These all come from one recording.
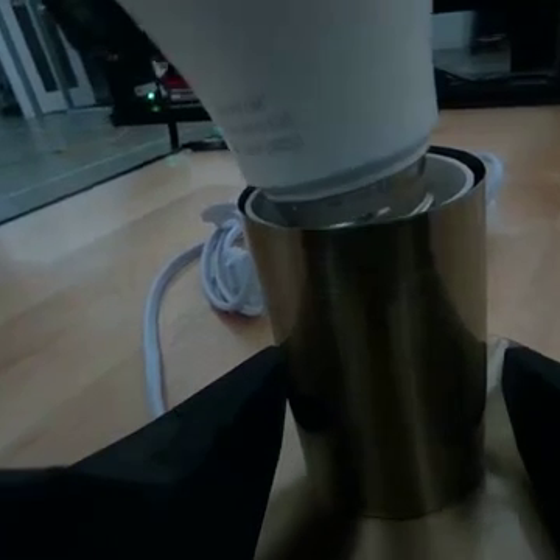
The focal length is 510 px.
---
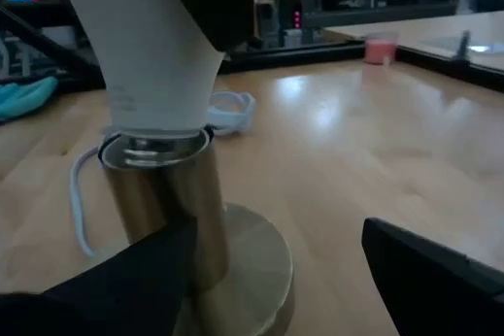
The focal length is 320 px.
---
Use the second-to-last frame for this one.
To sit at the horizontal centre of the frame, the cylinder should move left.
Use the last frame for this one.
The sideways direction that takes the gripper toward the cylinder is left.
